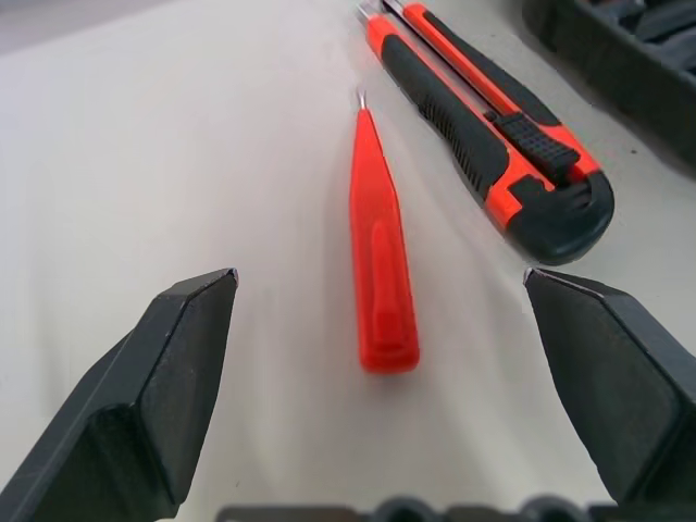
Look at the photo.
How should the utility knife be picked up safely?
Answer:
Hold it by its handle and keep clear of the blade end.
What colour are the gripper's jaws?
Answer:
The gripper's jaws are black.
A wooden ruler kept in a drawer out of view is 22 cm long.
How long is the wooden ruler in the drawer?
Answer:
22 cm
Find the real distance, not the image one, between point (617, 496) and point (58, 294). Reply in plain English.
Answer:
I get 0.154 m.
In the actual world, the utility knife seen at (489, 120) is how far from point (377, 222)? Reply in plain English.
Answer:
The distance is about 0.057 m.
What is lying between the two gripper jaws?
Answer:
A slim, pointed tool
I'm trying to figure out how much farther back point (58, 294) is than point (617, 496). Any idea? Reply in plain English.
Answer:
0.066 m behind.
